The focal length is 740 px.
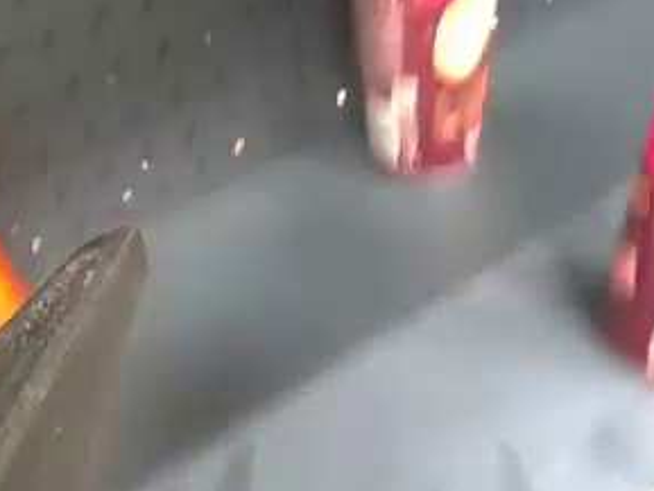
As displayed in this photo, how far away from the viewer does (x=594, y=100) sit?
1.536 ft

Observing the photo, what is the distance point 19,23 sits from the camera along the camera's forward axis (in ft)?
1.106

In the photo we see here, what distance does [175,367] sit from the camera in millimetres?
348

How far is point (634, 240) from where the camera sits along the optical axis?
292mm

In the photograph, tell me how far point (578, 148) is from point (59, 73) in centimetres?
28.5

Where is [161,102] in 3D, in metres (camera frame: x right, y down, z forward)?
(-0.085, -0.074, 0.397)

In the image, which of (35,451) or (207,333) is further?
(207,333)

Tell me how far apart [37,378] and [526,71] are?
0.458m

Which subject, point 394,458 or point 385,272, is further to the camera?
point 385,272

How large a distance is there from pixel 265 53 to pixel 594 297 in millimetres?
219

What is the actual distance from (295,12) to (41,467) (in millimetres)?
359

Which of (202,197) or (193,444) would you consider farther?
(202,197)

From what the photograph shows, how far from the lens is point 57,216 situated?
0.394 meters

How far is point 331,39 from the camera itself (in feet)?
1.431

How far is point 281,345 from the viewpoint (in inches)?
13.82

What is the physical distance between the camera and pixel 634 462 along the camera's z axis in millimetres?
295

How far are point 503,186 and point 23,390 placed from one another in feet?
1.179

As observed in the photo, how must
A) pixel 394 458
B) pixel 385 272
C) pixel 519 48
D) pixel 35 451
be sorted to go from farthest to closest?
pixel 519 48 > pixel 385 272 > pixel 394 458 > pixel 35 451

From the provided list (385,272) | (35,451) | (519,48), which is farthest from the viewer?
(519,48)

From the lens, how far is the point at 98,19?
355 mm

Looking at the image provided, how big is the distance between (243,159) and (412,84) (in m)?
0.116

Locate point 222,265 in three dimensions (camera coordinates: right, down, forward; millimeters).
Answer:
(-54, 11, 393)

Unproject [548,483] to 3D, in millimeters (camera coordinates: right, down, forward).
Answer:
(91, 97, 291)
